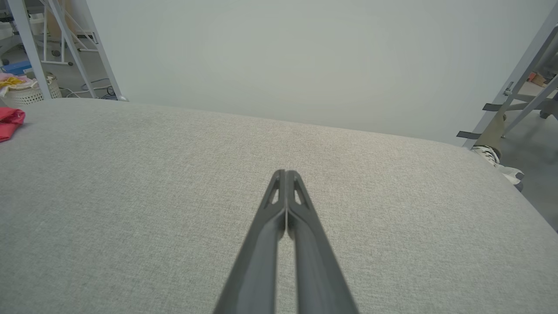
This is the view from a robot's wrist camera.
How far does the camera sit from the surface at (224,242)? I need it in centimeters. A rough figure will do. 22 cm
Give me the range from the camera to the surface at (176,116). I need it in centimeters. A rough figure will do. 43 cm
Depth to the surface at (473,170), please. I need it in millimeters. 365 mm
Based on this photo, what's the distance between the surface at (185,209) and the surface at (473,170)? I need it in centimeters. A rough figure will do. 47 cm
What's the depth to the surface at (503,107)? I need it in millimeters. 547 mm
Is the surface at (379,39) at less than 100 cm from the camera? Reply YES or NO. YES
